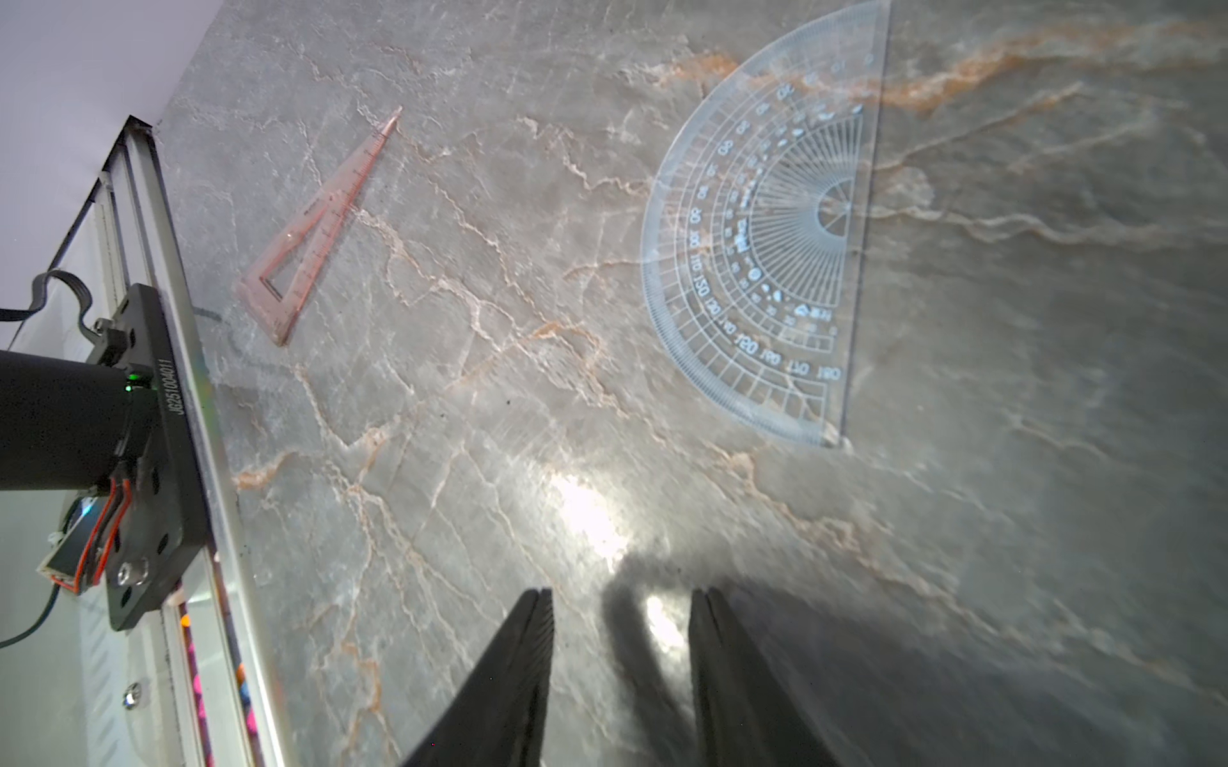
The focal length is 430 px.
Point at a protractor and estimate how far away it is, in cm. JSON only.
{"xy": [761, 187], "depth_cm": 11.2}
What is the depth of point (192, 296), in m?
0.258
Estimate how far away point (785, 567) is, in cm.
9.3
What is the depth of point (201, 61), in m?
0.339
